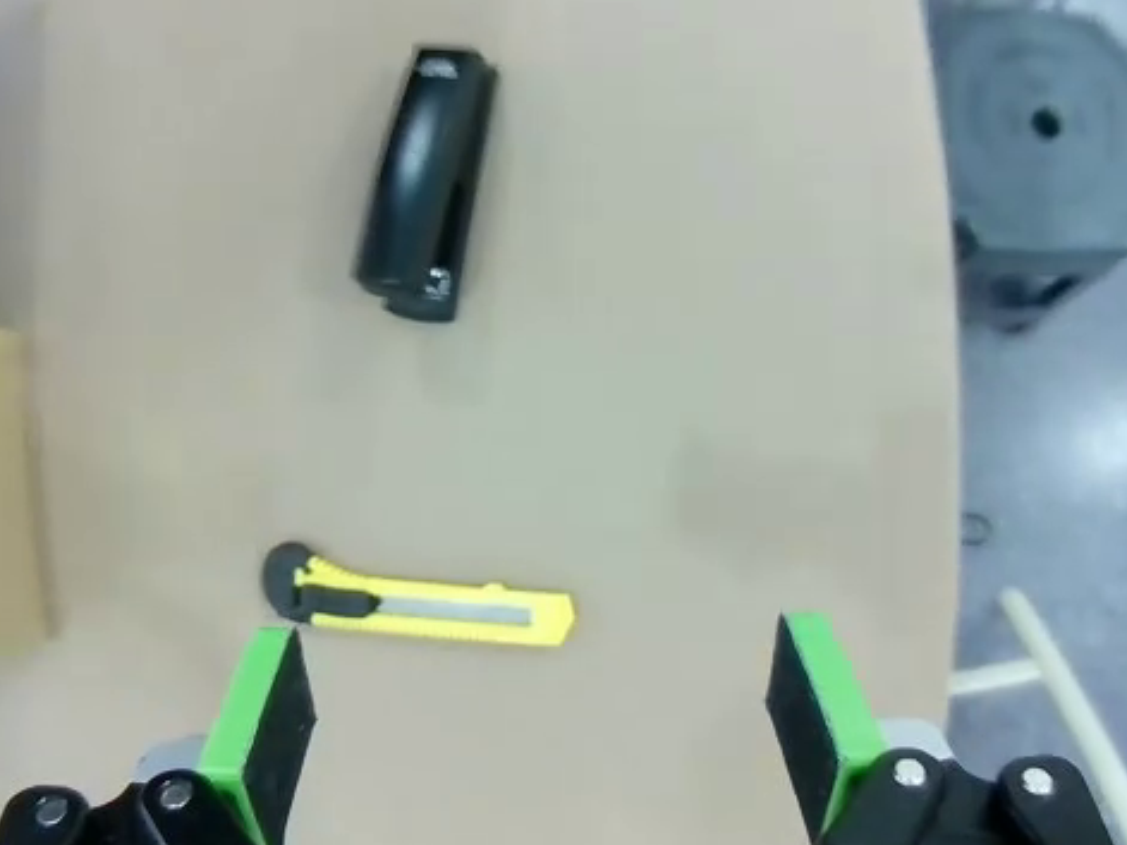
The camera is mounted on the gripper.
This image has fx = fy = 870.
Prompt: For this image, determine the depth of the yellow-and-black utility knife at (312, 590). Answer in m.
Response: 0.383 meters

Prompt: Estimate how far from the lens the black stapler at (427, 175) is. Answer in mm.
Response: 338 millimeters

